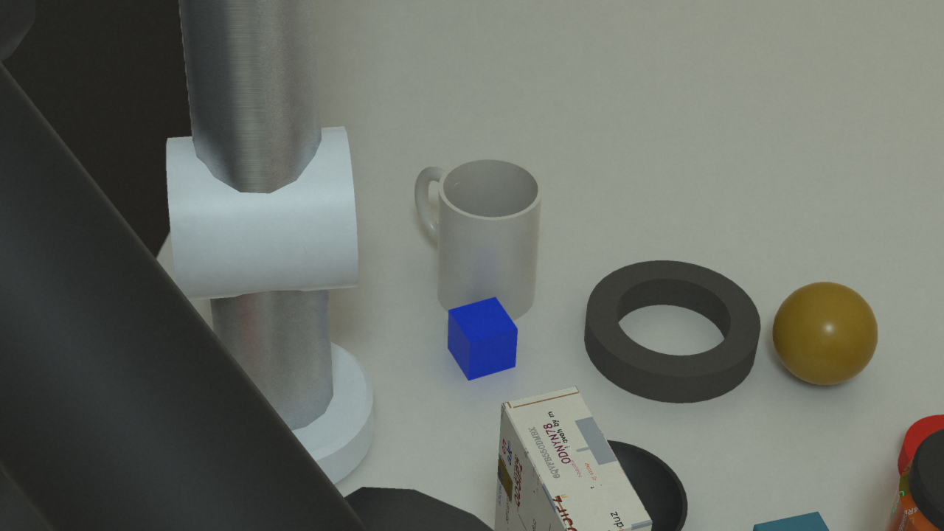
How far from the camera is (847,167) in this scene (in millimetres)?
1172

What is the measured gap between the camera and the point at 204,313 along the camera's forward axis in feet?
3.351

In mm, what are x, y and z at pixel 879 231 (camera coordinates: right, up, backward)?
(301, 25, -1111)

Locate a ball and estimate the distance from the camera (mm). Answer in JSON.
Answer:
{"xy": [824, 333], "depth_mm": 941}

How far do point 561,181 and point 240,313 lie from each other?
1.252 feet

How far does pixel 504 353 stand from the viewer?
97.8cm

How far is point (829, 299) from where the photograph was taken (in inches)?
37.37

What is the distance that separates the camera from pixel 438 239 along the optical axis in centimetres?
100.8

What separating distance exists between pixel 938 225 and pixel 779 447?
27.5 cm

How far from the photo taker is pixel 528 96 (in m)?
1.234

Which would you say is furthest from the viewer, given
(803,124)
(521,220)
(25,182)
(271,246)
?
(803,124)

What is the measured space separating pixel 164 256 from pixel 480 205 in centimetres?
22.9

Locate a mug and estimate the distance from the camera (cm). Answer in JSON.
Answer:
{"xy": [481, 242], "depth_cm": 97.4}

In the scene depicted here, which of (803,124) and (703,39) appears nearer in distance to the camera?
(803,124)

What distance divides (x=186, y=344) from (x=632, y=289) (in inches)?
25.26

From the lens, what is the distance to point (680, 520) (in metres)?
0.871

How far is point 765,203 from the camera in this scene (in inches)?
44.59

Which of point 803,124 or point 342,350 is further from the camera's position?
point 803,124

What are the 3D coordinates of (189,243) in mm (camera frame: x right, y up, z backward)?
(-146, 12, -781)
